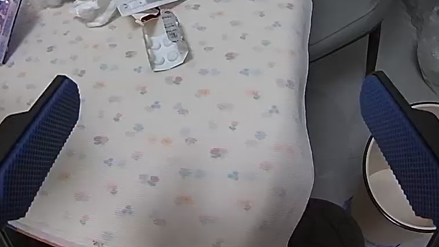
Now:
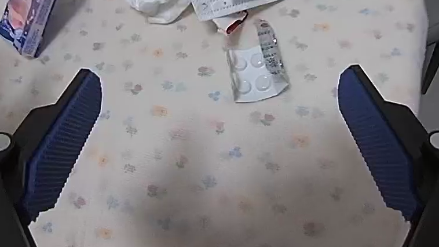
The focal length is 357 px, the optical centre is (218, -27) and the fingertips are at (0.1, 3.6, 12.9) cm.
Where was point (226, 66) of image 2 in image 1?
[144, 48]
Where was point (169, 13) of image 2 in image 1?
[102, 17]
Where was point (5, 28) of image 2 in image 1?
out of view
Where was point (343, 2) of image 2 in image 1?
out of view
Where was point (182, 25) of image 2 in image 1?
[112, 25]
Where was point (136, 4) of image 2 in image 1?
[77, 12]
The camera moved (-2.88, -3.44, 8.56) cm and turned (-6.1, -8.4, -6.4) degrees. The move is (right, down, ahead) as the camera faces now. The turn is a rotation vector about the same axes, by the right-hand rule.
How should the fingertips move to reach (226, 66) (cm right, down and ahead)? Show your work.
In image 1: (144, 48)
Lens distortion: small
Without the rotation = (144, 48) rotated by (6.1, 8.4, 6.4) degrees = (193, 2)
Shift in y = 2 - 66 = -64 px
Pixels from centre = 2 - (-27) = 29 px
Depth = (focal length × move down - pixels from centre × move ahead) / shift = (357 × (-3.44) - 29 × 8.56) / (-64) = (-1228.08 - 248.24) / (-64) = -1476.32 / (-64) = 23.1 cm
Right of the camera ≈ 0.5 cm
Down from the camera ≈ 6.2 cm
Offset = (right, down, depth) - fingertips = (0.5, 6.2, 23.1) - (0.1, 3.6, 12.9) = (0.4, 2.6, 10.2) cm
Between the fingers? no
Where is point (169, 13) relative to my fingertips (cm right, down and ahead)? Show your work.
In image 1: (102, 17)
Lens distortion: small
Without the rotation = (102, 17) rotated by (6.1, 8.4, 6.4) degrees = (156, -32)
Shift in y = -32 - 13 = -45 px
Pixels from centre = -32 - (-27) = -5 px
Depth = (focal length × move down - pixels from centre × move ahead) / shift = (357 × (-3.44) - (-5) × 8.56) / (-45) = (-1228.08 - (-42.8)) / (-45) = -1185.28 / (-45) = 26.3 cm
Right of the camera = (x - centre x) × depth / focal length = (169 - 218) × 26.3 / 357 = -3.6 cm
Down from the camera = (y - centre y) × depth / focal length = (13 - (-27)) × 26.3 / 357 = 2.9 cm
Offset = (right, down, depth) - fingertips = (-3.6, 2.9, 26.3) - (0.1, 3.6, 12.9) = (-3.7, -0.7, 13.4) cm
Between the fingers? no
